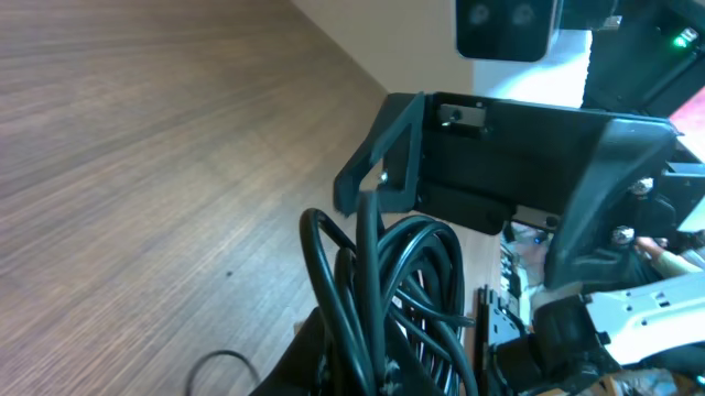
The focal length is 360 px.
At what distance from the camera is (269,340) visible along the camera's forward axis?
336 mm

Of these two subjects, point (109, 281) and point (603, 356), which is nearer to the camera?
point (109, 281)

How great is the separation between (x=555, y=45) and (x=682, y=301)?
1.130ft

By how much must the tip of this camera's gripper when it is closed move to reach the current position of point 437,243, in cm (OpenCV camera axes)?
(2.9, -1.9, 2.4)

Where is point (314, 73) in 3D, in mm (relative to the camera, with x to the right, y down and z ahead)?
(-76, -249, 704)

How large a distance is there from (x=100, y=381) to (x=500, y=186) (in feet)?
0.955

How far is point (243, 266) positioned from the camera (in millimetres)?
365

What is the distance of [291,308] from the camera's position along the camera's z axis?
370mm

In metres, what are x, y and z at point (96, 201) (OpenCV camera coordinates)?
(-0.228, 0.002, 0.314)

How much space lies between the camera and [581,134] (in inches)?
5.79

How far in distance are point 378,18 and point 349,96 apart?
0.205m

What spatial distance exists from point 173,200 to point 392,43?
627 mm

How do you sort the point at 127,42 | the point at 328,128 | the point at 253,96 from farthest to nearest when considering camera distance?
1. the point at 328,128
2. the point at 253,96
3. the point at 127,42

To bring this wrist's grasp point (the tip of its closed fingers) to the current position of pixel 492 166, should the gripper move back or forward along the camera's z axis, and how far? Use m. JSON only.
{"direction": "forward", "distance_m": 0.081}

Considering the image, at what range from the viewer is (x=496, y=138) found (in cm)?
16.9

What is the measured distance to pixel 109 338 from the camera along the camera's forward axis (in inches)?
10.37

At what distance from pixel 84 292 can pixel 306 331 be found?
0.279 meters

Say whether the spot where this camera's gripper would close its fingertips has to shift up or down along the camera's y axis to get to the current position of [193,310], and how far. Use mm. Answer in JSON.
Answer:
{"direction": "down", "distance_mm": 64}

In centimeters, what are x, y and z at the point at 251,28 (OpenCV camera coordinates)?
(-18.8, -31.8, 65.9)

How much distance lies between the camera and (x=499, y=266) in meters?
0.700

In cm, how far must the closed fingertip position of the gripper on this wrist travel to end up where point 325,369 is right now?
2.5

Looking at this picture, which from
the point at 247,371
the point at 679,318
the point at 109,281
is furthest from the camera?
the point at 679,318

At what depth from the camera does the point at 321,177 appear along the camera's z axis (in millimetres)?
524

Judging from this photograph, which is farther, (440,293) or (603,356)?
(603,356)

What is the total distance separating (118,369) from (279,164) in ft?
0.973

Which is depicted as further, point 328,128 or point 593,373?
point 328,128

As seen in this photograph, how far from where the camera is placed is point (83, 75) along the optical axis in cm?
38.2
